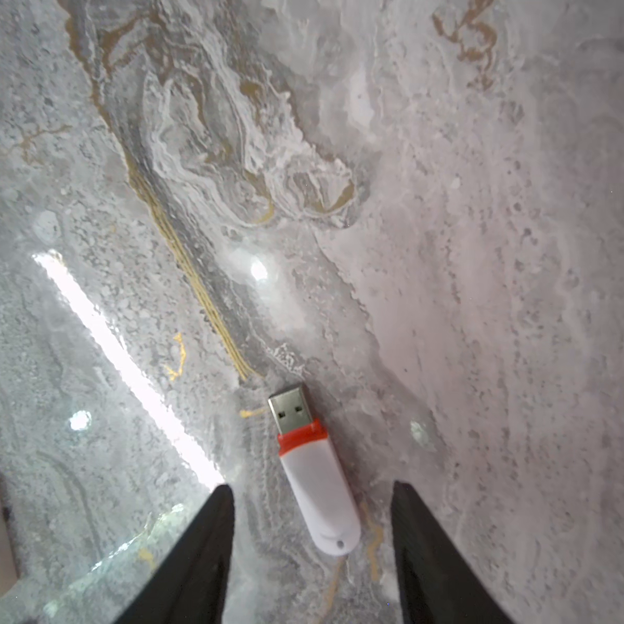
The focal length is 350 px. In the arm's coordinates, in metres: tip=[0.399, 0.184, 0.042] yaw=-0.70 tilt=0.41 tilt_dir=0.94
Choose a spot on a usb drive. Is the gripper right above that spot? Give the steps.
Usb drive: pixel (310, 462)
Where the gripper would land: (313, 465)
Error right in the image ≈ -0.001 m
Error up in the image ≈ 0.002 m
Image right, in the arm's axes = (cos(yaw), sin(yaw)) = (cos(-0.70), sin(-0.70)) = (0.765, -0.644)
Image up, in the arm's axes = (-sin(yaw), cos(yaw)) = (0.644, 0.765)
Move = error right × image right + error up × image up = -0.001 × (0.765, -0.644) + 0.002 × (0.644, 0.765) = (0.001, 0.002) m
Goal = tip + move = (0.399, 0.184) + (0.001, 0.002) = (0.400, 0.186) m
Distance to move = √(0.001² + 0.002²) = 0.002 m
Lined up (within 0.02 m)? 0.002 < 0.02, so yes
